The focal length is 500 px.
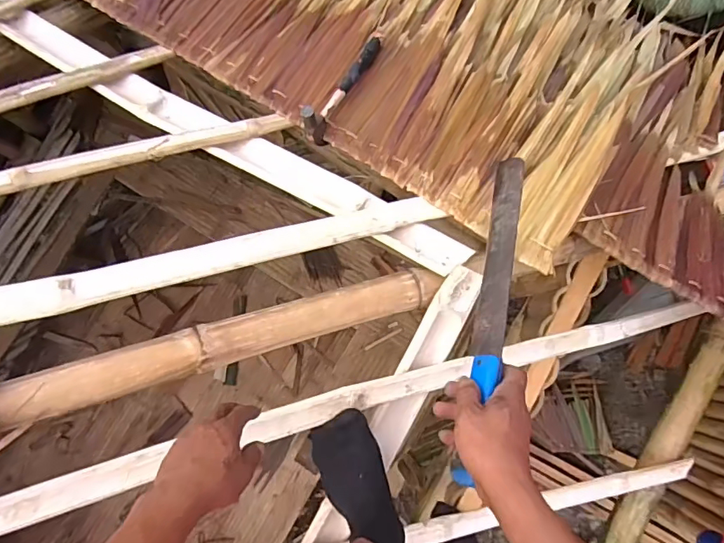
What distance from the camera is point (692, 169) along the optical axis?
1132mm

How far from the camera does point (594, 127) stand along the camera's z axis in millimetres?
887

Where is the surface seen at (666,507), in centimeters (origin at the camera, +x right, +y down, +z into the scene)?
(120.6, 93.8, 203.1)

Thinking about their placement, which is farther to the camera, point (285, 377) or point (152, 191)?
point (285, 377)

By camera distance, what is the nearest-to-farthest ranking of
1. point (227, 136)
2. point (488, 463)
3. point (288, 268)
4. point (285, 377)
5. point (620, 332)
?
point (488, 463) → point (227, 136) → point (620, 332) → point (288, 268) → point (285, 377)

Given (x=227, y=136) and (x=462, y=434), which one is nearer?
(x=462, y=434)

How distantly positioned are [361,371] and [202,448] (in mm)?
1953

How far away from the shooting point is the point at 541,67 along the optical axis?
3.196 feet

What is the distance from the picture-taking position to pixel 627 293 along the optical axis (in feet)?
6.725

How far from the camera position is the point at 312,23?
963mm

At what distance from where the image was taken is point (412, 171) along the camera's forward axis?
0.837m

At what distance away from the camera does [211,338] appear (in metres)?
0.634

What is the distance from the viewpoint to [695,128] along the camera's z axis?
1140 millimetres

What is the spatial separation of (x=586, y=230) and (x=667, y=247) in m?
0.164

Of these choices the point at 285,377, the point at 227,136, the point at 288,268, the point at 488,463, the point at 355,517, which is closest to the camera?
the point at 488,463

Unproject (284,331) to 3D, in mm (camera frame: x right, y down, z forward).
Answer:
(-108, 83, 686)

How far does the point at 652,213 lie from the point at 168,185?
86.54 inches

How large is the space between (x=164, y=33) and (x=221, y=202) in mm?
1560

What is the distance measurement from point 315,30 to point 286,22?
5.9cm

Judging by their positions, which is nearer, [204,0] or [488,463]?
[488,463]

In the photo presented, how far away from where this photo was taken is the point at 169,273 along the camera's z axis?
2.099 feet

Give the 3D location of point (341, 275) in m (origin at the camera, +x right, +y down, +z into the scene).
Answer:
(-0.104, 0.018, 2.439)

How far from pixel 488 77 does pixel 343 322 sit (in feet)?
1.807
